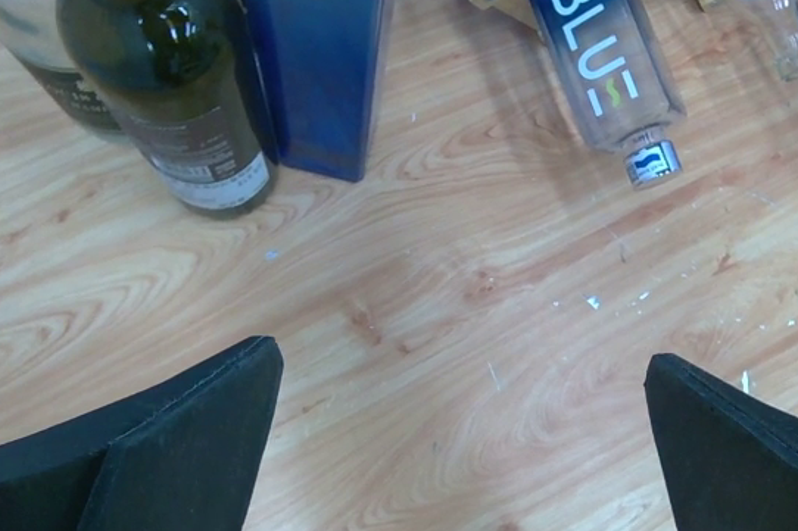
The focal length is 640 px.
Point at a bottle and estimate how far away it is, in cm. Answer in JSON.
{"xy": [150, 8], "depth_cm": 23.9}
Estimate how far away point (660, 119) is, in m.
0.405
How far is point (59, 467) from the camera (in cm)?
7.1
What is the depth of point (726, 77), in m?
0.537
